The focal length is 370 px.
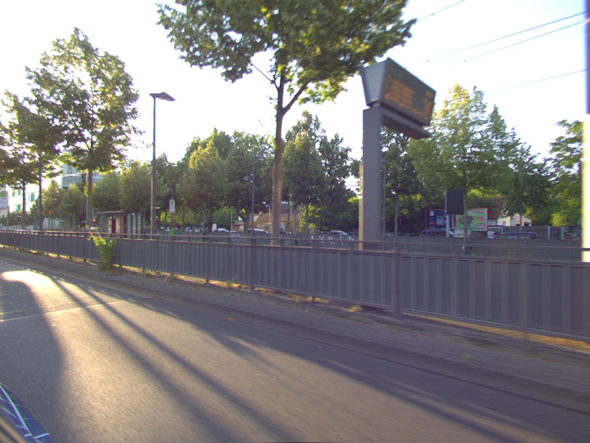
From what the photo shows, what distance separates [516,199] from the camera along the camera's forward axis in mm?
25635

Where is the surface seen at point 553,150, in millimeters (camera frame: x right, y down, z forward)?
(28662, -7671, 40018)

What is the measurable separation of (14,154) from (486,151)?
73.6 ft

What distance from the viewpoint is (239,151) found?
44.1 meters

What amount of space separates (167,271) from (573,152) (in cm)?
4492

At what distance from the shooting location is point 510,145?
13841mm

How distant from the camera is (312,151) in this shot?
22090 mm

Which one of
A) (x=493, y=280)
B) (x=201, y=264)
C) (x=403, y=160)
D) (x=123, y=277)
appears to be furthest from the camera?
(x=403, y=160)

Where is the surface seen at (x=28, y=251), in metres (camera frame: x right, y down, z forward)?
(-12.13, 1.33, 17.06)

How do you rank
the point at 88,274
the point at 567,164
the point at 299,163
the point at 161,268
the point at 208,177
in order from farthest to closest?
the point at 567,164
the point at 208,177
the point at 299,163
the point at 88,274
the point at 161,268

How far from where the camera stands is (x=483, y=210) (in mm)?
43510

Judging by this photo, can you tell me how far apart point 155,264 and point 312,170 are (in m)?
13.5

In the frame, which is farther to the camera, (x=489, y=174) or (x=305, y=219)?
(x=305, y=219)

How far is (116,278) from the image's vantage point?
30.5 feet

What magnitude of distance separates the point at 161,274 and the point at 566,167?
43.4m

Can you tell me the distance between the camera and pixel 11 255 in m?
17.1

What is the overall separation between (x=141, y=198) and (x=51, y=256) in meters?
20.4

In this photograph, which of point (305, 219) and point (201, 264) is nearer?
point (201, 264)

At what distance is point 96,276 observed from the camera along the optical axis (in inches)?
382

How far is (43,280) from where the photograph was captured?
32.8ft

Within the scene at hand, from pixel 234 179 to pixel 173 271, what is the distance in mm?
34639

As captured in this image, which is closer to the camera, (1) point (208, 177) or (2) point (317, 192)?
(2) point (317, 192)

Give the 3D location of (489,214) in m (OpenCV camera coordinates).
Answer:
(24.17, -0.81, 45.04)
